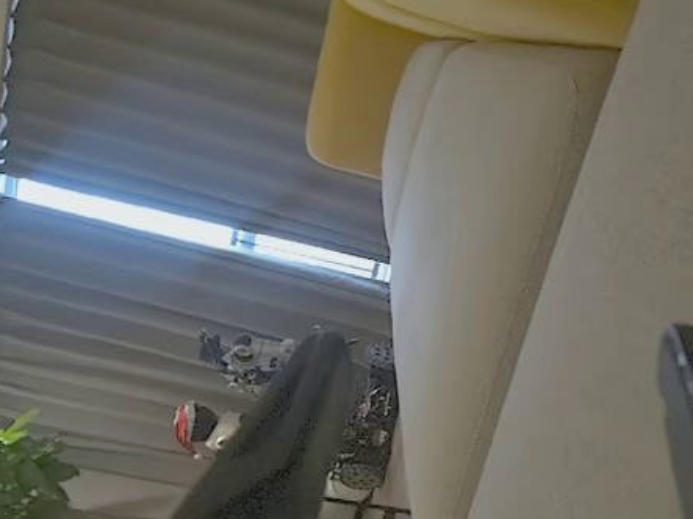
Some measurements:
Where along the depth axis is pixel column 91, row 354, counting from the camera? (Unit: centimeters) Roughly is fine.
425 centimeters.

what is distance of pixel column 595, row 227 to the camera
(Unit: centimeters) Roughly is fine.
37 centimeters.

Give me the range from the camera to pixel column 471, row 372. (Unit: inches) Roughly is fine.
28 inches.

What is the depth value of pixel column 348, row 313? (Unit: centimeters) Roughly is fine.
411 centimeters.

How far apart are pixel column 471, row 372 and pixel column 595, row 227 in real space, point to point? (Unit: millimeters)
374 millimeters.

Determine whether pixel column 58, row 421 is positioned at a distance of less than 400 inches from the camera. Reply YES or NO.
YES.

